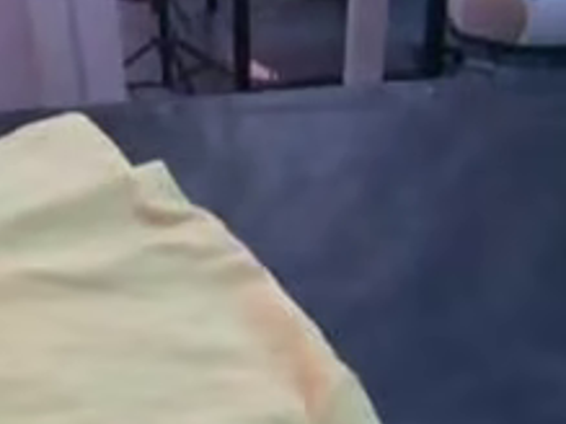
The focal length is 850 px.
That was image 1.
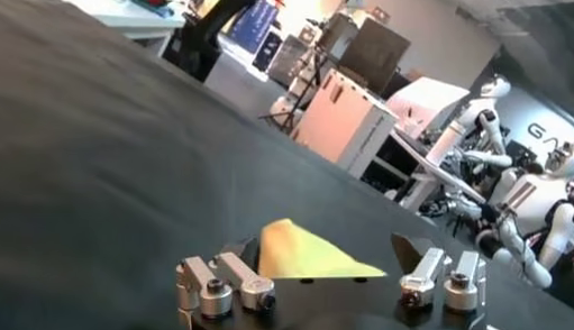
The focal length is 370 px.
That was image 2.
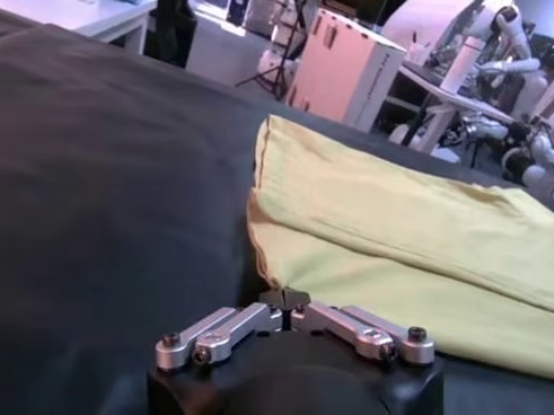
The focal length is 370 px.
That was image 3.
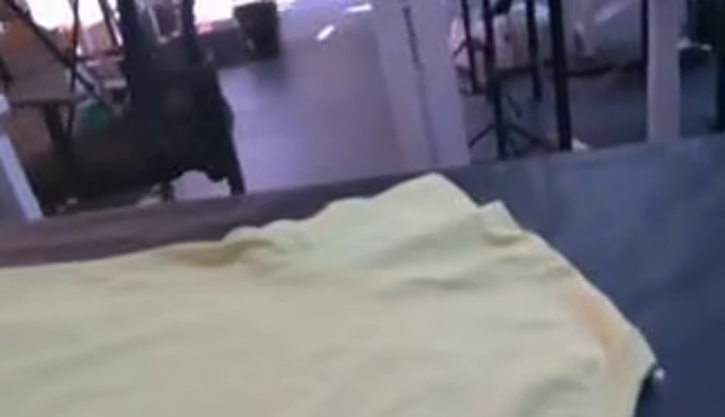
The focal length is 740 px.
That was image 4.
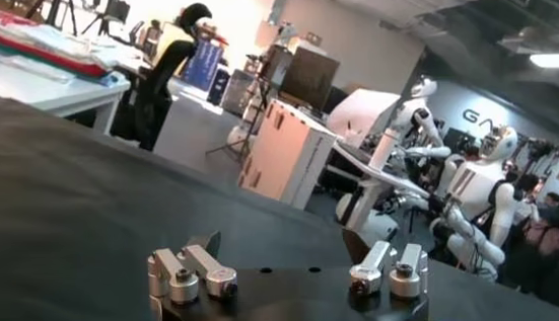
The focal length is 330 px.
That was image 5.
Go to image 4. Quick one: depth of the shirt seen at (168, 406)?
The depth of the shirt seen at (168, 406) is 38.7 centimeters.
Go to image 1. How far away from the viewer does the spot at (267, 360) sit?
In camera coordinates, the spot at (267, 360) has a depth of 30.9 centimeters.
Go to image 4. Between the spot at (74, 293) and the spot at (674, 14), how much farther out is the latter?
How much farther the spot at (674, 14) is than the spot at (74, 293) from the camera: 79.8 centimeters.
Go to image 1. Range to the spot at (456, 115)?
From the look of it, the spot at (456, 115) is 48.6 centimeters from the camera.
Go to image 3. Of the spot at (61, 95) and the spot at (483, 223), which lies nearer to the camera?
In the comparison between the spot at (61, 95) and the spot at (483, 223), the closer to the camera is the spot at (61, 95).
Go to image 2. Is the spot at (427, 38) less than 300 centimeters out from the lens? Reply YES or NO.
NO
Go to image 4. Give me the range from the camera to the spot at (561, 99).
The camera is separated from the spot at (561, 99) by 219.4 centimeters.
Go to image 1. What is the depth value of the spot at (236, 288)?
From the lens, the spot at (236, 288) is about 34.4 centimeters away.
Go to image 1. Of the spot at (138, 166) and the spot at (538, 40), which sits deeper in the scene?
Of the spot at (138, 166) and the spot at (538, 40), the one with the larger depth is the spot at (538, 40).
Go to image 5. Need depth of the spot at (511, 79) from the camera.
The spot at (511, 79) is at a depth of 650.2 centimeters.
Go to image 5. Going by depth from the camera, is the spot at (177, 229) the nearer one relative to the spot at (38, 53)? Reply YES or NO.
YES
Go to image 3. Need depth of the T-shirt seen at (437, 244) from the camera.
Looking through the camera, the T-shirt seen at (437, 244) is about 35.6 centimeters away.
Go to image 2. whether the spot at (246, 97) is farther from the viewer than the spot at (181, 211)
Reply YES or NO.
YES
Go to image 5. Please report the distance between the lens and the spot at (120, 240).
Along the camera's viewing axis, the spot at (120, 240) is 32.7 centimeters out.
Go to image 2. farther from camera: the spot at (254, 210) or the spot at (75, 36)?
Looking at the spot at (254, 210) and the spot at (75, 36), the one further back is the spot at (75, 36).
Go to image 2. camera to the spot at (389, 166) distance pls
The camera sees the spot at (389, 166) at a depth of 389.3 centimeters.
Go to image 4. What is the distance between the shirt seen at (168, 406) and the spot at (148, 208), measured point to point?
Straight-line distance, the shirt seen at (168, 406) to the spot at (148, 208): 29.6 centimeters.
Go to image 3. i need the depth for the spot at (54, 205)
From where the picture was taken, the spot at (54, 205) is about 23.5 centimeters away.
